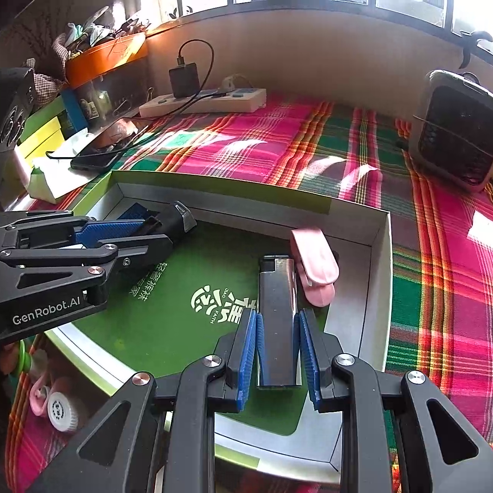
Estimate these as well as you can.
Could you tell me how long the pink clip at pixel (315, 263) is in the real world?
4.7 cm.
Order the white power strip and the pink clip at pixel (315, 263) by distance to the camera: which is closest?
The pink clip is closer to the camera.
